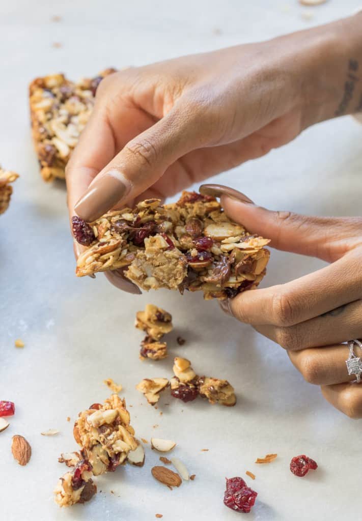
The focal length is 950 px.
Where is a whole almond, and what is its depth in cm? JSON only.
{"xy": [21, 450], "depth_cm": 37.7}
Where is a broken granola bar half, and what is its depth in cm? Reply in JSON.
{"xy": [174, 248], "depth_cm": 37.5}
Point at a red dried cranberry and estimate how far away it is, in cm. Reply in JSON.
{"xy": [239, 495], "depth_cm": 36.1}
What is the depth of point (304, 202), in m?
0.485
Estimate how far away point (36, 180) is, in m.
0.496
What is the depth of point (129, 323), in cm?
42.4
